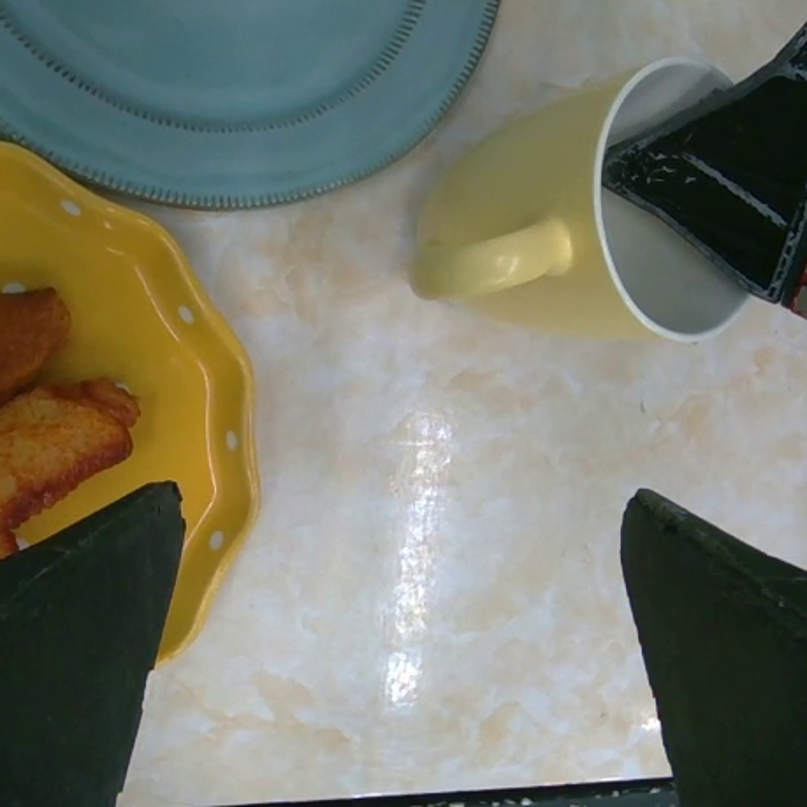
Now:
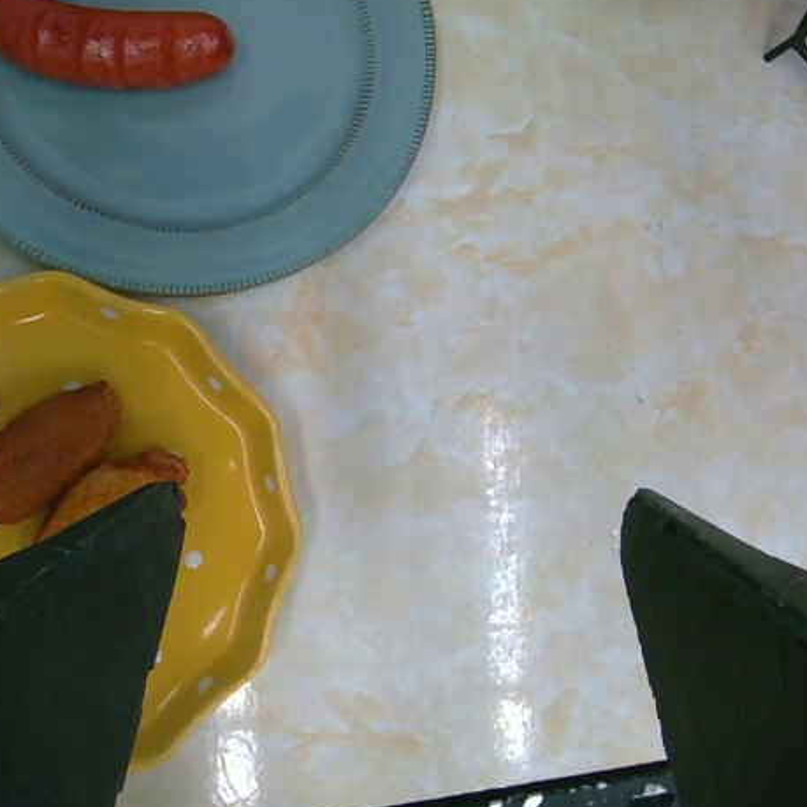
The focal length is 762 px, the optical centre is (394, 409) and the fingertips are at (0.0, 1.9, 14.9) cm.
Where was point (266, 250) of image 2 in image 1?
[270, 167]
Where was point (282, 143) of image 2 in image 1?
[309, 43]
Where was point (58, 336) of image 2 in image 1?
[4, 224]
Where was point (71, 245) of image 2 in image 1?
[35, 114]
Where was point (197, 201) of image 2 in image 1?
[197, 91]
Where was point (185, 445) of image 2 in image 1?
[139, 381]
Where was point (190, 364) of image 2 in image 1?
[160, 287]
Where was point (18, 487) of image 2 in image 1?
out of view
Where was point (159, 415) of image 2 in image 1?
[112, 340]
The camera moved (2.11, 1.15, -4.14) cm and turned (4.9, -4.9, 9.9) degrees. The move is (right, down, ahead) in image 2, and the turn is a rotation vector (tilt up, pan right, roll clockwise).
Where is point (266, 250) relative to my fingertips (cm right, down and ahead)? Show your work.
In image 1: (270, 167)
Lens distortion: small
Without the rotation = (270, 167) rotated by (-4.9, 4.9, -9.9) degrees = (305, 258)
Parallax in x = 305 − 266 = 39 px
Pixels from centre = 305 − 394 = -89 px
Depth = (focal length × move right − pixels from centre × move ahead) ÷ parallax = (762 × 2.11 − (-89) × (-4.14)) ÷ 39 = (1607.82 − 368.46) ÷ 39 = 1239.36 ÷ 39 = 31.8 cm
Right of the camera = (x − centre x) × depth ÷ focal length = (266 − 394) × 31.8 ÷ 762 = -5.3 cm
Down from the camera = (y − centre y) × depth ÷ focal length = (250 − 409) × 31.8 ÷ 762 = -6.6 cm
From the fingertips = (right, down, depth) − fingertips = (-5.3, -6.6, 31.8) − (0.0, 1.9, 14.9) = (-5.3, -8.5, 16.9) cm
Between the fingers? no
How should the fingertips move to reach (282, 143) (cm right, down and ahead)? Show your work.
In image 1: (309, 43)
Lens distortion: small
Without the rotation = (309, 43) rotated by (-4.9, 4.9, -9.9) degrees = (323, 136)
Parallax in x = 323 − 282 = 41 px
Pixels from centre = 323 − 394 = -71 px
Depth = (focal length × move right − pixels from centre × move ahead) ÷ parallax = (762 × 2.11 − (-71) × (-4.14)) ÷ 41 = (1607.82 − 293.94) ÷ 41 = 1313.88 ÷ 41 = 32.0 cm
Right of the camera = (x − centre x) × depth ÷ focal length = (282 − 394) × 32.0 ÷ 762 = -4.7 cm
Down from the camera = (y − centre y) × depth ÷ focal length = (143 − 409) × 32.0 ÷ 762 = -11.2 cm
From the fingertips = (right, down, depth) − fingertips = (-4.7, -11.2, 32.0) − (0.0, 1.9, 14.9) = (-4.7, -13.1, 17.1) cm
Between the fingers? no
